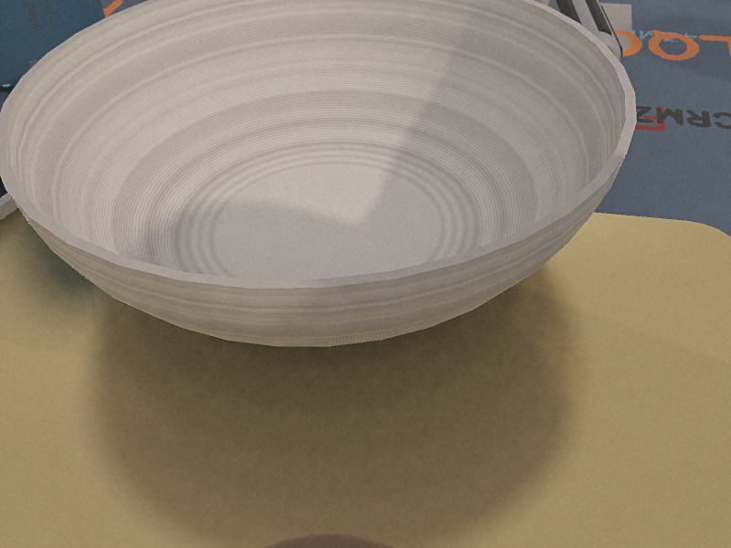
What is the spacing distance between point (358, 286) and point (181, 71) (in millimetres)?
172

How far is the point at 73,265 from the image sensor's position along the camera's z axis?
223 millimetres

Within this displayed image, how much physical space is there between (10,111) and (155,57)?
0.254ft

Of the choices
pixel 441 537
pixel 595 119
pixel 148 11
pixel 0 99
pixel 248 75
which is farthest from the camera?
pixel 0 99

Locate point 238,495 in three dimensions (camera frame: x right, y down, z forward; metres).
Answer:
(-0.033, 0.057, 0.224)

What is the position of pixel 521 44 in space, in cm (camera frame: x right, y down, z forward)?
(5.7, -8.3, 31.7)

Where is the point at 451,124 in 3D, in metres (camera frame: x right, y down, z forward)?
(0.033, -0.057, 0.332)

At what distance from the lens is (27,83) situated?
10.89 inches

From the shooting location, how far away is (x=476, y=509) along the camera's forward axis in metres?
0.218

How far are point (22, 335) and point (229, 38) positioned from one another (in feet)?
0.464

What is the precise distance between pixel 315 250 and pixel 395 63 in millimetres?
96

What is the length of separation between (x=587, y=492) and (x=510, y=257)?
0.064 m

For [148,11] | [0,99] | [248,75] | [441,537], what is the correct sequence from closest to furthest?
[441,537]
[148,11]
[248,75]
[0,99]

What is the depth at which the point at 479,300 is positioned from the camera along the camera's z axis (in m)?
0.224

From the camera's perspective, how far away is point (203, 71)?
337mm

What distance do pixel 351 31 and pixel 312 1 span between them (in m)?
0.019

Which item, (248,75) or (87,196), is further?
(248,75)

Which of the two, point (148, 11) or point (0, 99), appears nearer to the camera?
point (148, 11)

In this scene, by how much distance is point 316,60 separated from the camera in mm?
349

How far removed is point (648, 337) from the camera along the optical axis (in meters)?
0.263

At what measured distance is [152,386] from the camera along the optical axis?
254 mm

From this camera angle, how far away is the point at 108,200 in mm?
292
